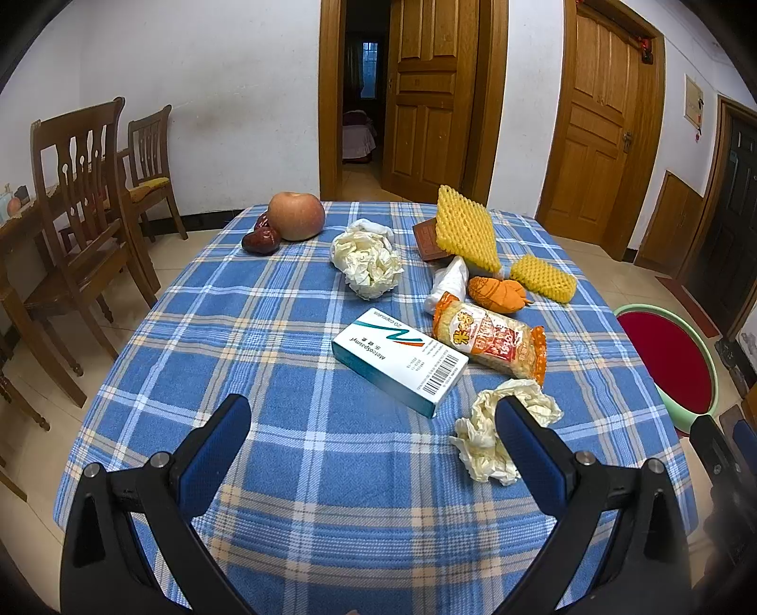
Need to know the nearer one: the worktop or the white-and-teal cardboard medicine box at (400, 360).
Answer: the worktop
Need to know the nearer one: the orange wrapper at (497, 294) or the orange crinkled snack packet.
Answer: the orange crinkled snack packet
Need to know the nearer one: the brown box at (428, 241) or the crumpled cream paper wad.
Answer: the crumpled cream paper wad
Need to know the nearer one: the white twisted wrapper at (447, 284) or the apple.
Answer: the white twisted wrapper
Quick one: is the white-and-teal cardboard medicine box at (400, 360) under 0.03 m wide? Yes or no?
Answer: no
